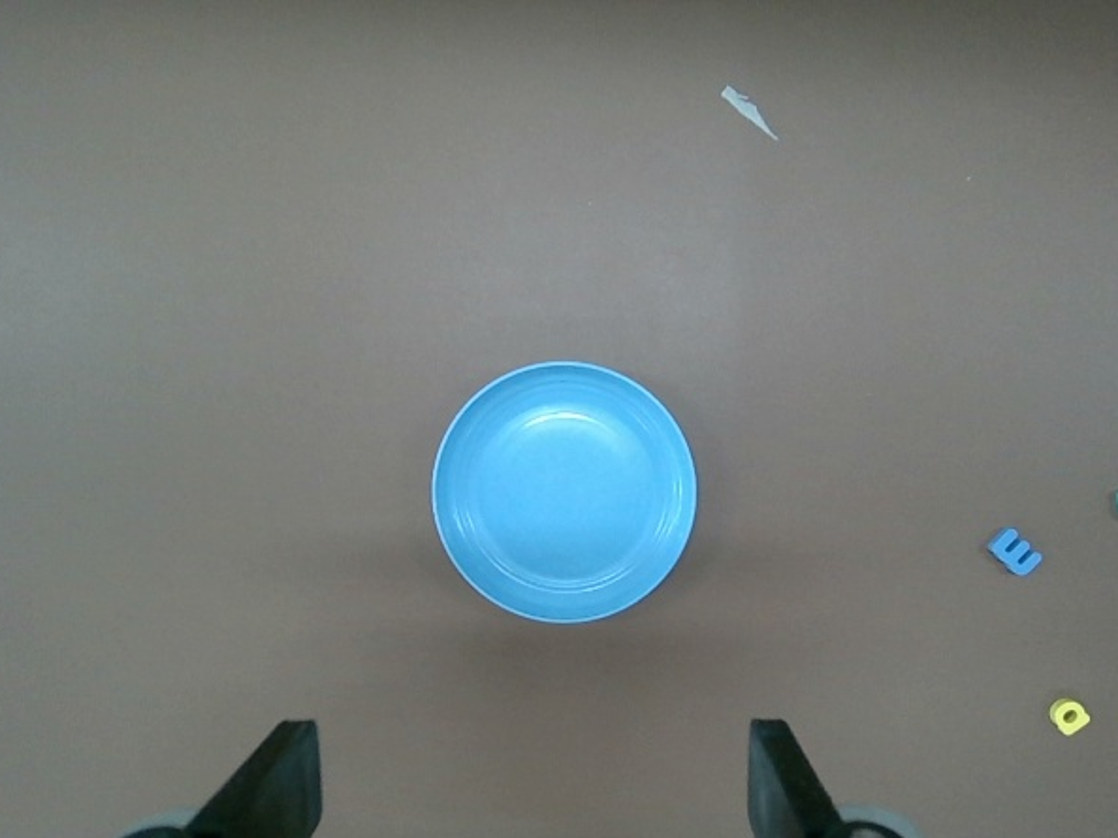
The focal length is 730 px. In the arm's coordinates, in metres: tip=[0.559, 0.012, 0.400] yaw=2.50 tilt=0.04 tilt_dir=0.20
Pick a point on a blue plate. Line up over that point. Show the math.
Blue plate: at (565, 481)
Going straight down, the gripper lands at: (583, 479)
Gap right in the image ≈ -0.013 m
Gap up in the image ≈ -0.001 m
Image right, in the arm's axes = (cos(yaw), sin(yaw)) = (cos(2.50), sin(2.50)) = (-0.801, 0.598)
Image up, in the arm's axes = (-sin(yaw), cos(yaw)) = (-0.598, -0.801)
Move = gap right · image right + gap up · image up = -0.013 · (-0.801, 0.598) + (-0.001) · (-0.598, -0.801) = (0.011, -0.007) m
Target = tip + move = (0.559, 0.012) + (0.011, -0.007) = (0.570, 0.005) m
Distance to move = √(0.011² + (-0.007)²) = 0.013 m
Lined up to begin with (within 0.02 m)? 0.013 < 0.02, so yes
